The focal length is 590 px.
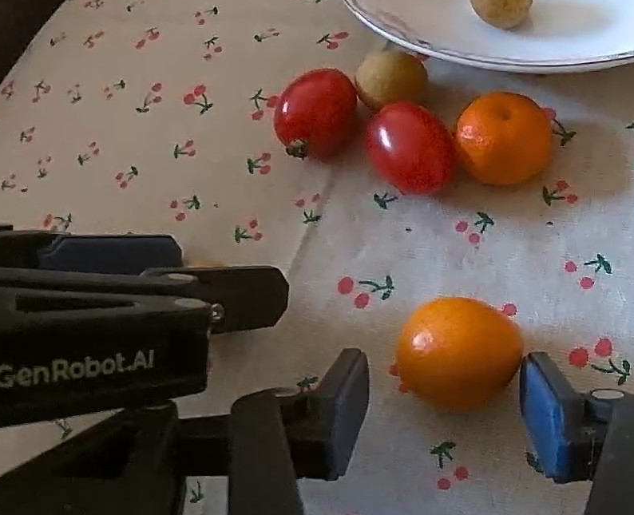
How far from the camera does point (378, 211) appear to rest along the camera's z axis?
8.31 inches

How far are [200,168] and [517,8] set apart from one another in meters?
0.145

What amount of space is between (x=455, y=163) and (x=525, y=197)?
1.13 inches

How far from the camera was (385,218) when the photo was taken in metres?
0.209

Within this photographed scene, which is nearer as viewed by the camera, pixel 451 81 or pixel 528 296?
pixel 528 296

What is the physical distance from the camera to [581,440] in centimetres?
9.0

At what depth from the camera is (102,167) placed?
0.272 m

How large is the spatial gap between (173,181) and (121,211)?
28 millimetres

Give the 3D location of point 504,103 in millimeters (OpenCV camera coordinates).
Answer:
(60, -50, 184)

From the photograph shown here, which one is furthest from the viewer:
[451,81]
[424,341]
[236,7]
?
[236,7]

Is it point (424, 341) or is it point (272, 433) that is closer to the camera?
point (272, 433)

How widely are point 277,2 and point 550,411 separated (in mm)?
246

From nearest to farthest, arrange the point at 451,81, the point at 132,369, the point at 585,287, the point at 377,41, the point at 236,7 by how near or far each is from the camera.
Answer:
the point at 132,369 < the point at 585,287 < the point at 451,81 < the point at 377,41 < the point at 236,7

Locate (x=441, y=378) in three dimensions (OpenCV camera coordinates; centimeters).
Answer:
(3.0, 3.0, 14.3)

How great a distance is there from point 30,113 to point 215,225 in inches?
6.54

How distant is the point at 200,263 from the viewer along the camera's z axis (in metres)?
0.229

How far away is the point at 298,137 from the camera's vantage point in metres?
0.214

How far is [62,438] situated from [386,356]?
0.139 metres

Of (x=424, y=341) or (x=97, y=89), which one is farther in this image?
(x=97, y=89)

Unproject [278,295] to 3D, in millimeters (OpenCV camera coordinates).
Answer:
(-12, 12, 188)

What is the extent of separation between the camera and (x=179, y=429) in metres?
0.092

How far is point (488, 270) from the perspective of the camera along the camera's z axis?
0.188 metres

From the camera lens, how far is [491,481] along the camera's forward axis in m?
0.161
